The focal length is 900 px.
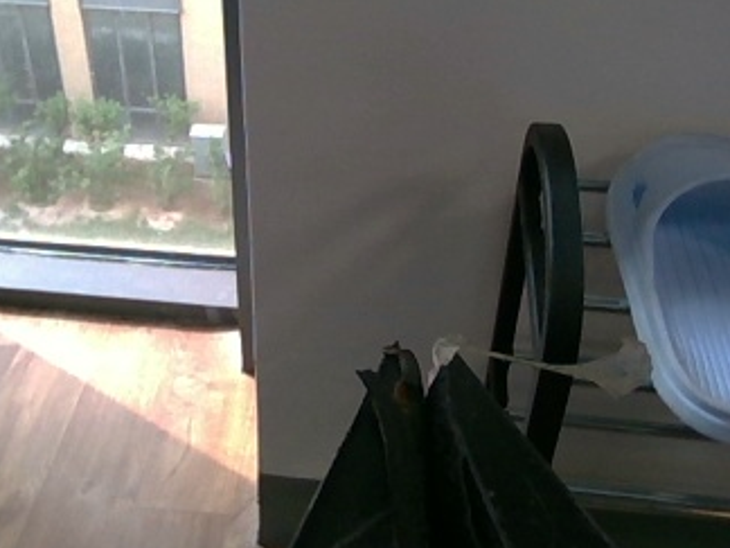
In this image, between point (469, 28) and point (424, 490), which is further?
point (469, 28)

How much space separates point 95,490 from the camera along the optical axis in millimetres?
950

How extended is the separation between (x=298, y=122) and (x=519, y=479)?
1.701 ft

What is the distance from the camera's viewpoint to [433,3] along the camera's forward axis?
0.520 meters

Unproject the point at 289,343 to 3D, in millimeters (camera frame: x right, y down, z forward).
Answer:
(-59, 53, 709)

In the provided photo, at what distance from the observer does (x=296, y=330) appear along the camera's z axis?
0.697m

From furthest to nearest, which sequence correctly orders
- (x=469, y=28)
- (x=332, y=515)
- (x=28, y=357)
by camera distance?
(x=28, y=357)
(x=469, y=28)
(x=332, y=515)

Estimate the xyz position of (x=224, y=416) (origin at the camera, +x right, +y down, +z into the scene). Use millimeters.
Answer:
(-161, 160, 1041)

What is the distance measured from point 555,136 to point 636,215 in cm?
6.3

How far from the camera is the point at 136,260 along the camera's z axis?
1.236m

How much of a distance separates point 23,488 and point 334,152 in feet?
1.885

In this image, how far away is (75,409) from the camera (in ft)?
3.399

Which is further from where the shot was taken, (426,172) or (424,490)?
(426,172)

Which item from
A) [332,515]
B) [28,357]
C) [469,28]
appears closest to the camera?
[332,515]

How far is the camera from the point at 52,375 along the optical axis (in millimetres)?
1077

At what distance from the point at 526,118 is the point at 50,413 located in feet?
2.305

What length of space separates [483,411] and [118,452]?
3.169 feet

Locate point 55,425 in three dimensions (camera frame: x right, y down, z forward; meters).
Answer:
(-0.348, 0.168, 1.017)

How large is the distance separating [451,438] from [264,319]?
24.34 inches

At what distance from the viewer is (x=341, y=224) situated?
628 millimetres

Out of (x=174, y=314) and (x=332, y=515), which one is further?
(x=174, y=314)

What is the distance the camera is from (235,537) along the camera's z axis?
3.003 ft

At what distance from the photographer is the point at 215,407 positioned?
41.32 inches
